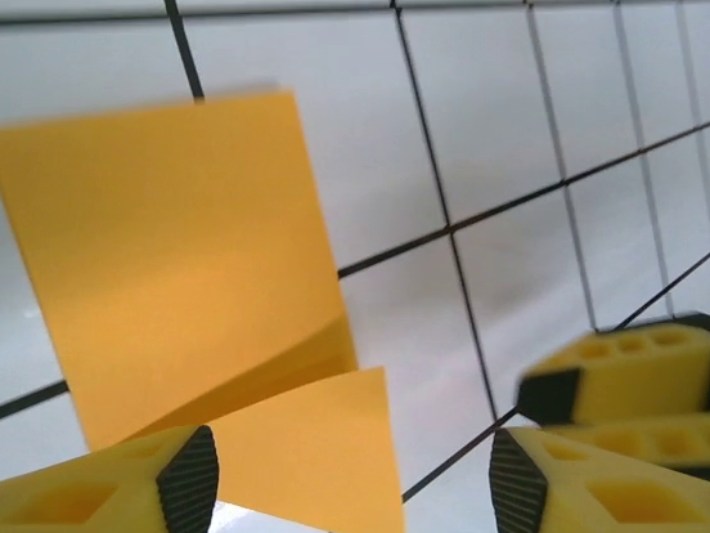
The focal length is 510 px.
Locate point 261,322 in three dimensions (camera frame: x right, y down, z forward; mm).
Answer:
(-33, 20, 179)

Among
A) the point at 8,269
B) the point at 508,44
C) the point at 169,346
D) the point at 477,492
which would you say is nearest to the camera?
the point at 8,269

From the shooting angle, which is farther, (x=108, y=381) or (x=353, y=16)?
(x=353, y=16)

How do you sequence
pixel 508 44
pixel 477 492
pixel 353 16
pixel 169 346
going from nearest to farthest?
pixel 169 346
pixel 353 16
pixel 477 492
pixel 508 44

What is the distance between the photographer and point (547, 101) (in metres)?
0.284

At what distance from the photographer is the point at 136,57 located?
156 mm

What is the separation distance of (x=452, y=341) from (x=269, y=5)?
0.520 ft

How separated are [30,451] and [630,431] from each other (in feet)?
0.528

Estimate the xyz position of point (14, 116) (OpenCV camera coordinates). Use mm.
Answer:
(-93, -41, 137)

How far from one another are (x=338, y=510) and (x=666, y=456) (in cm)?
11.9

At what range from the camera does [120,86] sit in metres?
0.153

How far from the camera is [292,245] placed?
187mm

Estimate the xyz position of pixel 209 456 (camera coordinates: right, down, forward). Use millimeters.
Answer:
(-27, 35, 92)

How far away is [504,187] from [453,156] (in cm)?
3.9

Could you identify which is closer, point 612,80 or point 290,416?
point 290,416

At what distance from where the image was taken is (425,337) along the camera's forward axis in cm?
22.5

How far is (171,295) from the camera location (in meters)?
0.160

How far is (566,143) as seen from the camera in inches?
11.58

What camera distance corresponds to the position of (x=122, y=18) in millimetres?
153

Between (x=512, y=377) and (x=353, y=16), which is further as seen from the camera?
(x=512, y=377)

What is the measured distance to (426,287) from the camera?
0.226 m

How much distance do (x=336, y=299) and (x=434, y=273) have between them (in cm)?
5.4

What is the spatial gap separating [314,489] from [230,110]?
141 millimetres
